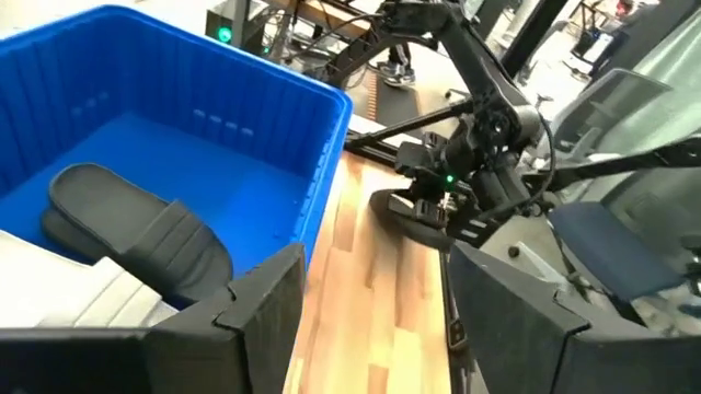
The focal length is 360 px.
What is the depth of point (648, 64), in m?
2.51
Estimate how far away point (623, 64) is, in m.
2.67
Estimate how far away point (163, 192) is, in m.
0.59
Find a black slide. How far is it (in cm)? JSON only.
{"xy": [105, 219], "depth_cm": 41.1}
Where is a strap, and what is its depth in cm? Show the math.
Location: (164, 256)
Opposite edges: (147, 229), (198, 275)
Size in pixels = sqrt((198 - 147)^2 + (275 - 229)^2) = 69 px
Real size: about 7.9 cm
Depth = focal length * real size / size in pixels = 360 * 7.9 / 69 = 41.2 cm
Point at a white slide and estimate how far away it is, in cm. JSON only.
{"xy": [59, 293], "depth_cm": 34.1}
